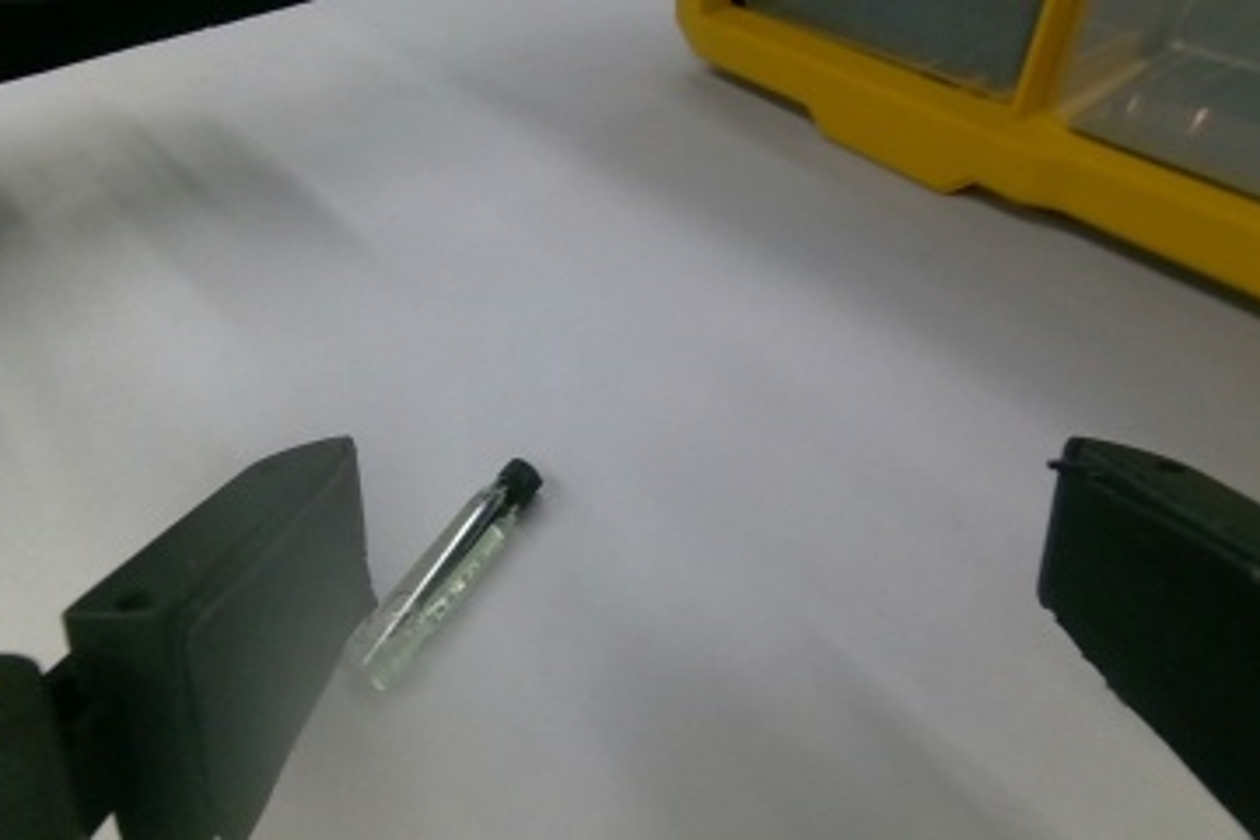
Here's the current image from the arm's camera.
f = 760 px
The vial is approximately 1.2 cm in width.
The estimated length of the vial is 5.0 cm.
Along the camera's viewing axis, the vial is 15.0 cm out.
